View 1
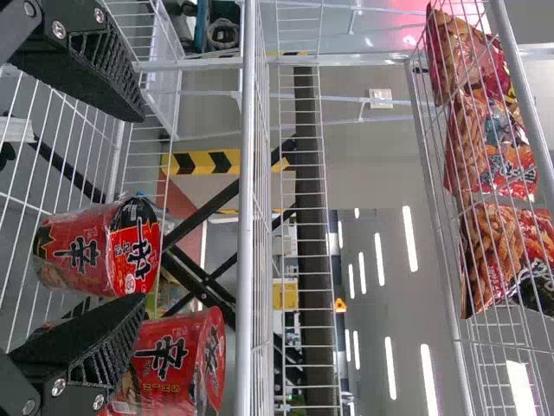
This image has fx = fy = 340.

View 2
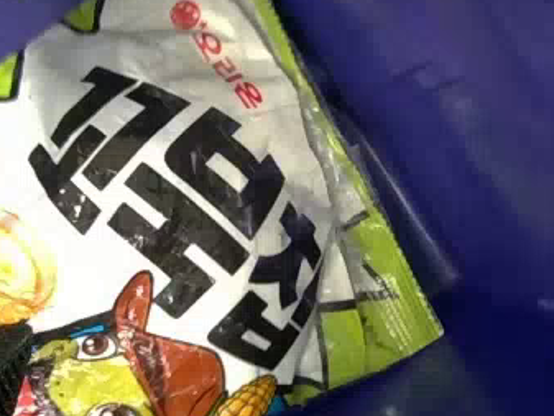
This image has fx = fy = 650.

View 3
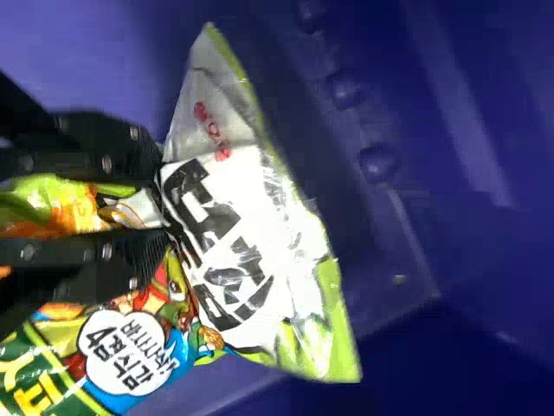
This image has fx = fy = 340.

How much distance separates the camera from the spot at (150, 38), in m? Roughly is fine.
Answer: 0.2
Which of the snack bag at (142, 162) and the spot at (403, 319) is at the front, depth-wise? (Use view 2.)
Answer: snack bag at (142, 162)
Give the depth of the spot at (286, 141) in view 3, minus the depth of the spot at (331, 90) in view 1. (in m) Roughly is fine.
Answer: -1.6
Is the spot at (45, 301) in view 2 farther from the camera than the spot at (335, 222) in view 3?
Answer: no
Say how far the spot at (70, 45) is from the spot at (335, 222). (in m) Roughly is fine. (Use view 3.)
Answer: 0.2
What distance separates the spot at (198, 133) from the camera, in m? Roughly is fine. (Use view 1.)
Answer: 1.8
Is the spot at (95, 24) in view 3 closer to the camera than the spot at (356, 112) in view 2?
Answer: yes
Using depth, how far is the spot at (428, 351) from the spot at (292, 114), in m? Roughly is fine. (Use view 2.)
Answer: 0.1
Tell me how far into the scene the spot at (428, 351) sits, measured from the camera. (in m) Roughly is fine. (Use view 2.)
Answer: 0.2
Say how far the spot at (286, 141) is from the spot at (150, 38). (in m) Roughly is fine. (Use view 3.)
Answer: 0.1
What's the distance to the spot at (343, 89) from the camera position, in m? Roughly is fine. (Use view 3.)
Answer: 0.2
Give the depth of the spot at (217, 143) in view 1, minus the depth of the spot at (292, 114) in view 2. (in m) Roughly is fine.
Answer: 1.6
